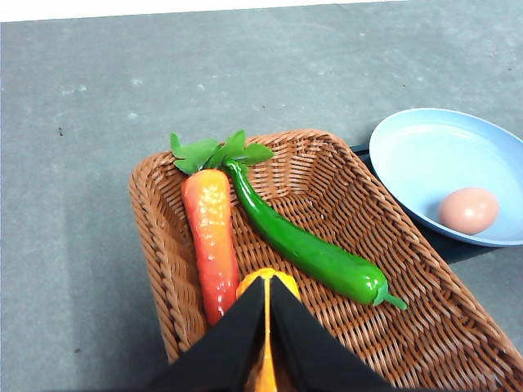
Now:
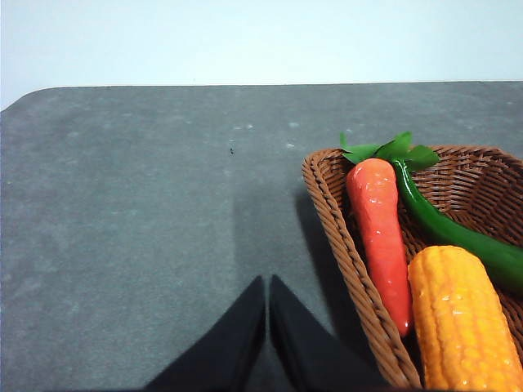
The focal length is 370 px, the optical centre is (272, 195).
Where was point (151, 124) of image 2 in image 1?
out of view
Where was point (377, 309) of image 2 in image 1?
hidden
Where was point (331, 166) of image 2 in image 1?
[165, 173]
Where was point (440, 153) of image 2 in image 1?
[276, 143]
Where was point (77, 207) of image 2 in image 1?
out of view
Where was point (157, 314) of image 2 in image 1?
out of view
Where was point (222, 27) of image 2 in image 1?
out of view
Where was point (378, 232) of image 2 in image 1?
[209, 257]
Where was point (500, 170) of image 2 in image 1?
[330, 154]
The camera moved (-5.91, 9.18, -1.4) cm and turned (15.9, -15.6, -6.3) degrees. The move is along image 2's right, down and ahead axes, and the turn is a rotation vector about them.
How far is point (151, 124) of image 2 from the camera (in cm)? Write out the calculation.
Same point in image 1: out of view, so can't triangulate
Depth by eye ≈ 55.1 cm
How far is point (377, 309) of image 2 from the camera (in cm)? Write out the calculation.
Same point in image 1: hidden, so can't triangulate
Depth by eye ≈ 18.8 cm
